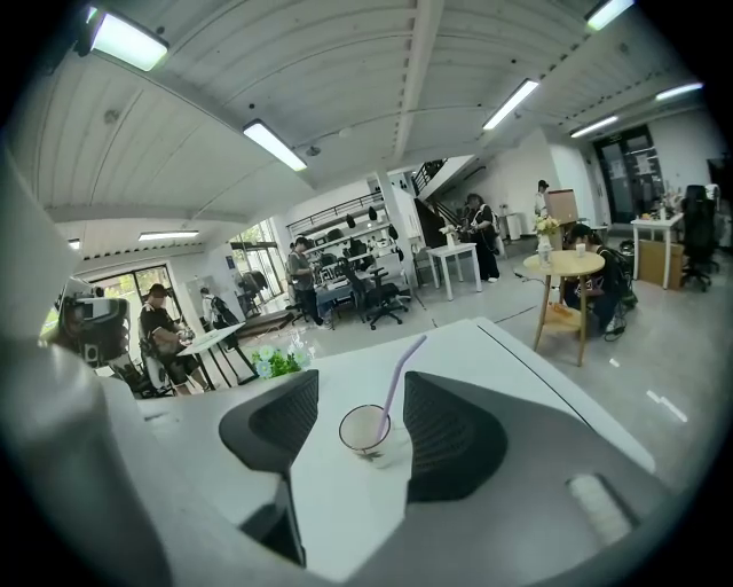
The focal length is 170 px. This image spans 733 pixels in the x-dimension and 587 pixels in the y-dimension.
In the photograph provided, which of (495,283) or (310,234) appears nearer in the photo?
(495,283)

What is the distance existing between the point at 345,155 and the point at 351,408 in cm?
362.3

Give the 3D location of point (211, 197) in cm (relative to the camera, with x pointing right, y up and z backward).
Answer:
(-262.7, 157.7, -222.3)

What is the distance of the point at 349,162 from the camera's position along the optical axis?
3.032 m

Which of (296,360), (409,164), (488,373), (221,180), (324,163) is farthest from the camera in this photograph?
(409,164)

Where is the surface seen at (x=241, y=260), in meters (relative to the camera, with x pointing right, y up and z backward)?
(-3.642, 0.841, -4.533)

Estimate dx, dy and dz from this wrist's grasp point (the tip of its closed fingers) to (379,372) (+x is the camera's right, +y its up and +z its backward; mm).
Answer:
(53, -184, -361)

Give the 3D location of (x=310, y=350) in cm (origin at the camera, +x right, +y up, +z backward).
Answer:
(-73.4, -85.5, -230.4)

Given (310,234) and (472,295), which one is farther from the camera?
(310,234)

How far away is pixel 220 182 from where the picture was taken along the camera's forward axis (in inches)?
78.62

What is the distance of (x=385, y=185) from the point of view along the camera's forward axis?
3232 mm

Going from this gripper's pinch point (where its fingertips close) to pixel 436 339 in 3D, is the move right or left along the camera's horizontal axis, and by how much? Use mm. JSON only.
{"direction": "right", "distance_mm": 242}

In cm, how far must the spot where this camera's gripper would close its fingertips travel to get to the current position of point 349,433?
20.2

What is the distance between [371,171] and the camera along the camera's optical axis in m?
3.230

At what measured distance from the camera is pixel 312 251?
3405mm

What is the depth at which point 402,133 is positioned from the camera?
7.242 ft

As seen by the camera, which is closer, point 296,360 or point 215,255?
point 296,360

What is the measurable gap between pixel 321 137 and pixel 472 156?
3.591 metres

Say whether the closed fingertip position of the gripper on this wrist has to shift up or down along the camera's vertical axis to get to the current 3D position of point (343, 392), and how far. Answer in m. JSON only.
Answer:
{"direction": "down", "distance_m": 0.224}

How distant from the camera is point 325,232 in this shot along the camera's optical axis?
3.483 m

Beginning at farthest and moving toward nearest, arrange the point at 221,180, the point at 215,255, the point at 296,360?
the point at 215,255 > the point at 221,180 > the point at 296,360

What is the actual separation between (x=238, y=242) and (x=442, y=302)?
217.65 inches

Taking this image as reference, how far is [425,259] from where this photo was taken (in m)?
3.585

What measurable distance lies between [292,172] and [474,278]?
154.16 inches

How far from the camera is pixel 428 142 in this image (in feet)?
9.110

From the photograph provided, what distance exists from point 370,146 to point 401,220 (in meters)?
1.523

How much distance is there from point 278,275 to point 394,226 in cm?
360.0
